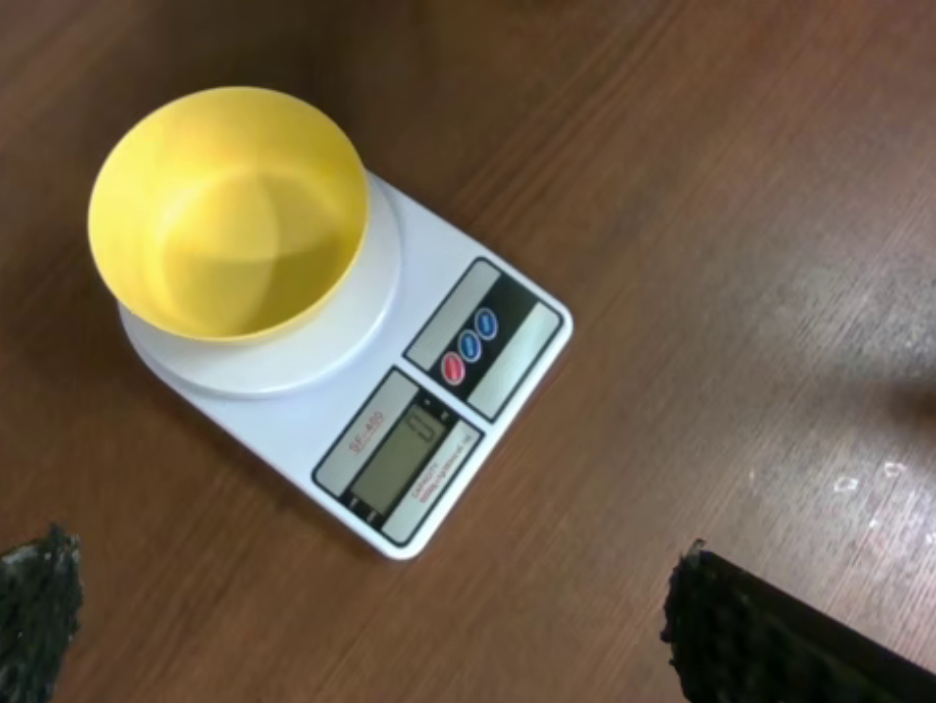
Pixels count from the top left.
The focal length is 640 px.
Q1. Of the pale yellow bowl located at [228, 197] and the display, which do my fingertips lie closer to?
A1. The display.

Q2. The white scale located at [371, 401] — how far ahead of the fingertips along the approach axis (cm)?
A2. 19.7 centimeters.

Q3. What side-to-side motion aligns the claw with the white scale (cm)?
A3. Left 0.6 centimeters.

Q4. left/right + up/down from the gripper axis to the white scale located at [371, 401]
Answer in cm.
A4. Left 0.6 centimeters, down 8.4 centimeters.

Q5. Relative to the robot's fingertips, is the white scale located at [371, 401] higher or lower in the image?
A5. Higher.

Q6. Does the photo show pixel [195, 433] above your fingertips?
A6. Yes.

